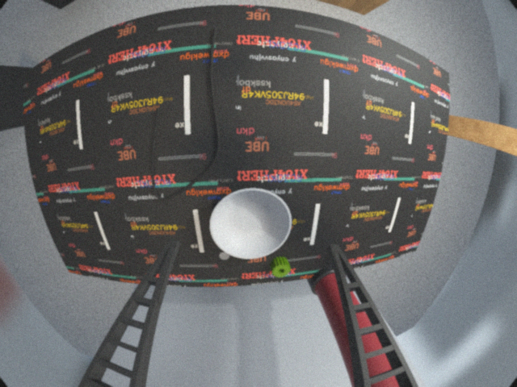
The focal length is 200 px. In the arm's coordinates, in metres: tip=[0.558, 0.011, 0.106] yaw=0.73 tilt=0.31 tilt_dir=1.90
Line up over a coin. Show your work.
Coin: at (224, 255)
Spot straight below the gripper: (240, 165)
Offset right in the image ≈ -0.032 m
Offset up in the image ≈ -0.171 m
Image right, in the arm's axes = (cos(yaw), sin(yaw)) = (cos(0.73), sin(0.73)) = (0.745, 0.667)
Image up, in the arm's axes = (-sin(yaw), cos(yaw)) = (-0.667, 0.745)
Move = offset right × image right + offset up × image up = -0.032 × (0.745, 0.667) + (-0.171) × (-0.667, 0.745) = (0.090, -0.149) m
Target = tip + move = (0.558, 0.011) + (0.090, -0.149) = (0.648, -0.138) m
Distance to move = √(0.090² + (-0.149)²) = 0.174 m
Lined up before the move (within 0.02 m)? 0.174 ≥ 0.02, so no
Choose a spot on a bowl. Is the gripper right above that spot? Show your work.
Bowl: at (250, 223)
Spot straight below the gripper: (240, 165)
Offset right in the image ≈ 0.018 m
Offset up in the image ≈ -0.100 m
Image right, in the arm's axes = (cos(yaw), sin(yaw)) = (cos(0.73), sin(0.73)) = (0.745, 0.667)
Image up, in the arm's axes = (-sin(yaw), cos(yaw)) = (-0.667, 0.745)
Move = offset right × image right + offset up × image up = 0.018 × (0.745, 0.667) + (-0.100) × (-0.667, 0.745) = (0.080, -0.062) m
Target = tip + move = (0.558, 0.011) + (0.080, -0.062) = (0.638, -0.051) m
Distance to move = √(0.080² + (-0.062)²) = 0.101 m
Lined up (within 0.02 m)? 0.101 ≥ 0.02, so no
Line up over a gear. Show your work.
Gear: at (279, 264)
Spot straight below the gripper: (240, 165)
Offset right in the image ≈ 0.072 m
Offset up in the image ≈ -0.182 m
Image right, in the arm's axes = (cos(yaw), sin(yaw)) = (cos(0.73), sin(0.73)) = (0.745, 0.667)
Image up, in the arm's axes = (-sin(yaw), cos(yaw)) = (-0.667, 0.745)
Move = offset right × image right + offset up × image up = 0.072 × (0.745, 0.667) + (-0.182) × (-0.667, 0.745) = (0.175, -0.088) m
Target = tip + move = (0.558, 0.011) + (0.175, -0.088) = (0.733, -0.077) m
Distance to move = √(0.175² + (-0.088)²) = 0.196 m
Lined up before the move (within 0.02 m)? 0.196 ≥ 0.02, so no
